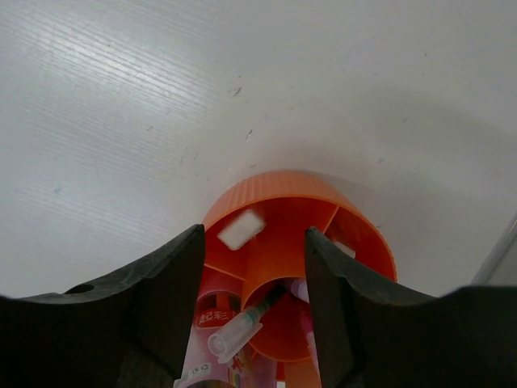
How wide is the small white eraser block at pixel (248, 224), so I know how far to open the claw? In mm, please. Edge to edge, the small white eraser block at pixel (248, 224) spans 16 mm.
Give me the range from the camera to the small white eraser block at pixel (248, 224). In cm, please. Seen from the camera, the small white eraser block at pixel (248, 224) lies at a depth of 21.2 cm.
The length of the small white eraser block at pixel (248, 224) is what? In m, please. End to end, the small white eraser block at pixel (248, 224) spans about 0.030 m.
